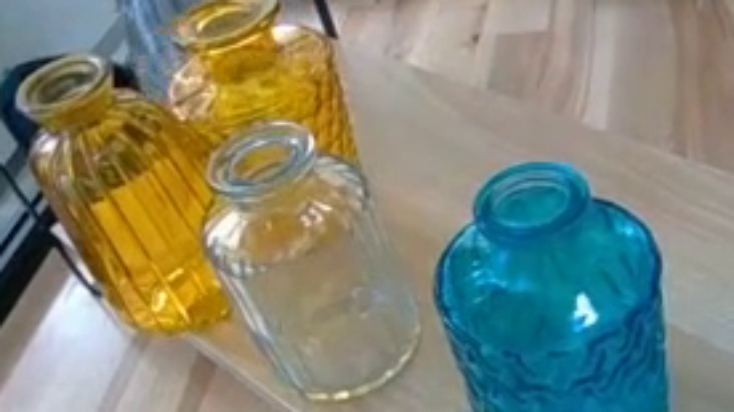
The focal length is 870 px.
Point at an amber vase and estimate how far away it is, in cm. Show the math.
Location: (118, 152)
Edge pixels: (60, 59), (214, 320)
Apparent size = sqrt((214 - 60)^2 + (320 - 59)^2) = 303 px
Physical size ≈ 11.8 cm
Distance = focal length * physical size / apparent size = 870 * 11.8 / 303 = 33.9 cm
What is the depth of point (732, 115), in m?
0.473
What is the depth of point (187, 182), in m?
0.341
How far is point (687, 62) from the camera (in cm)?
51.4
